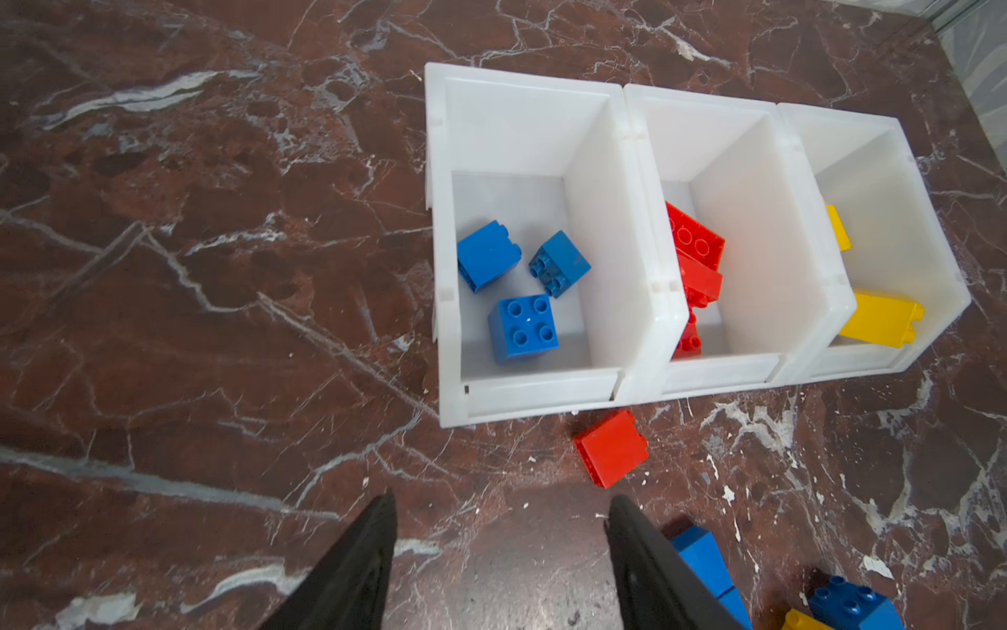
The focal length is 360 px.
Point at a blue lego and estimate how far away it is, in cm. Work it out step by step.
Pixel: (557, 265)
Opposite edges: (541, 246), (573, 283)
Size in pixels = sqrt((573 - 541)^2 + (283 - 246)^2) = 49 px
True size: about 3.1 cm
Depth = focal length * true size / size in pixels = 360 * 3.1 / 49 = 22.8 cm
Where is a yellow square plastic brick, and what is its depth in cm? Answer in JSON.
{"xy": [882, 320], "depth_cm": 25.7}
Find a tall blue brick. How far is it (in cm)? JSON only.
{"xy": [522, 329], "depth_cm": 20.6}
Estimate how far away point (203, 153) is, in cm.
23.3
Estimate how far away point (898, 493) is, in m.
0.287
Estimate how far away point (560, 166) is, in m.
0.272
